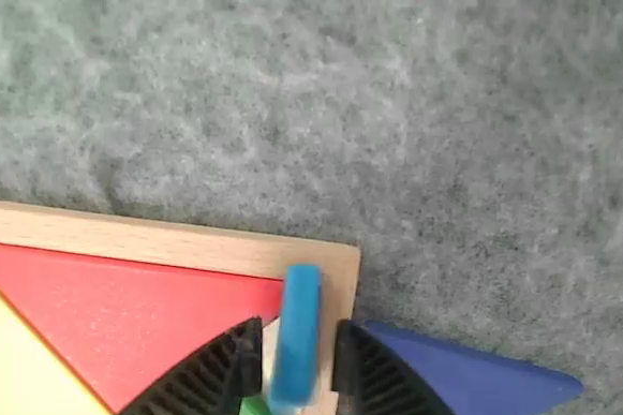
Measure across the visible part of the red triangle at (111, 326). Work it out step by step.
Actual size ≈ 4.1 cm
Edges: (102, 399), (120, 260)
Apparent size = sqrt((120 - 102)^2 + (399 - 260)^2) = 140 px
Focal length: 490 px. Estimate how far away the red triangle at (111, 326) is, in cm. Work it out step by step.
Distance = focal length * actual size / apparent size = 490 * 4.1 / 140 = 14.3 cm
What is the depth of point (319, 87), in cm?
12.7
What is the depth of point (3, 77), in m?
0.130
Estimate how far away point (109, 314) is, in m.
0.135
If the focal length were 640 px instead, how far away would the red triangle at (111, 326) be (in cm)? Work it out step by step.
Distance = focal length * actual size / apparent size = 640 * 4.1 / 140 = 18.7 cm
